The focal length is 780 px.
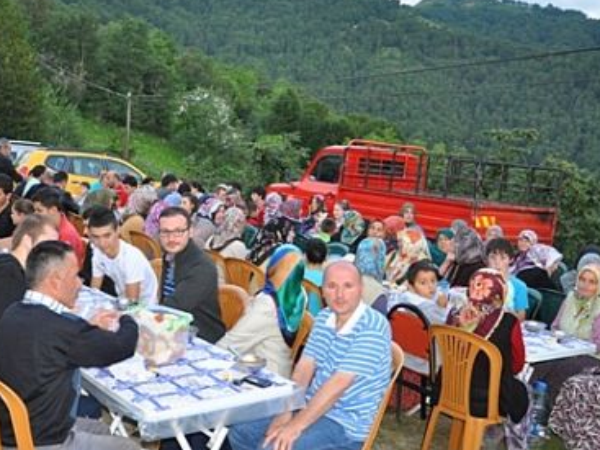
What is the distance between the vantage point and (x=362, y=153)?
14.6m

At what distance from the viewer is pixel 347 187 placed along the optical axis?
14.2 metres

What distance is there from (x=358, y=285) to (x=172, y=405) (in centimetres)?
104

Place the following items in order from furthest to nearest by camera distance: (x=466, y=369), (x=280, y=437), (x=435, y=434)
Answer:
(x=435, y=434) → (x=466, y=369) → (x=280, y=437)

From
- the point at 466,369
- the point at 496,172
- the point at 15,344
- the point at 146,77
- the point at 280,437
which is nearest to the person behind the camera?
the point at 15,344

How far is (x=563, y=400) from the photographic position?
5085mm

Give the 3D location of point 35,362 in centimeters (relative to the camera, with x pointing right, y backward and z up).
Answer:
(-104, -298, -54)

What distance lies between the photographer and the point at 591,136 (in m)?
57.9

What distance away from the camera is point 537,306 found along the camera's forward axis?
667 centimetres

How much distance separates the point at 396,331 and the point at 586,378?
121 centimetres

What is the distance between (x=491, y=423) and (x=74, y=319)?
101 inches

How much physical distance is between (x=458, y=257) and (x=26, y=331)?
485 cm

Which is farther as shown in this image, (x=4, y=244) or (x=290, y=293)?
(x=4, y=244)

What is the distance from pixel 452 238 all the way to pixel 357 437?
406 cm

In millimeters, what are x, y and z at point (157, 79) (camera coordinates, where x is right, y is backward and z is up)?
(-8872, -48599, 9070)

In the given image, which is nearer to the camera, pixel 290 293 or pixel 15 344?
pixel 15 344

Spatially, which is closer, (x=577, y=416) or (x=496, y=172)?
(x=577, y=416)

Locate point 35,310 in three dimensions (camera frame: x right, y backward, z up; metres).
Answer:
(-1.04, -2.99, -0.33)

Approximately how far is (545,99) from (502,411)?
66779 mm

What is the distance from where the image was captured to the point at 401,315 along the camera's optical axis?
536 cm

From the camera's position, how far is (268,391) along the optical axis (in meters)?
3.44

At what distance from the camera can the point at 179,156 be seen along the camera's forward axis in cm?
4311

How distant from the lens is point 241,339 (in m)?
4.17
